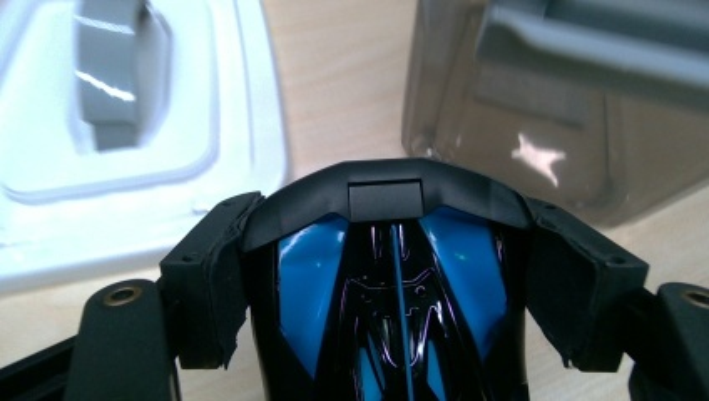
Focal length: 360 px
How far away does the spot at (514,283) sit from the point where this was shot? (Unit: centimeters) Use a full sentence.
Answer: The spot at (514,283) has a depth from the camera of 7.9cm.
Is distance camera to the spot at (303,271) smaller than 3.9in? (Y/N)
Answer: Y.
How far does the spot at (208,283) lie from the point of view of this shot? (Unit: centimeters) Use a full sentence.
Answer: The estimated depth of the spot at (208,283) from the camera is 6.6cm.
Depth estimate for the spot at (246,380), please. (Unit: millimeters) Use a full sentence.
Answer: The distance from the camera to the spot at (246,380) is 141mm.
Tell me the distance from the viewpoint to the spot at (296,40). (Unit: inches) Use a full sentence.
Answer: Looking through the camera, the spot at (296,40) is about 10.0in away.
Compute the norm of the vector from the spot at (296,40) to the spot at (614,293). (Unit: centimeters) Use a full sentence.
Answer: As the crow flies, the spot at (296,40) to the spot at (614,293) is 24.6cm.
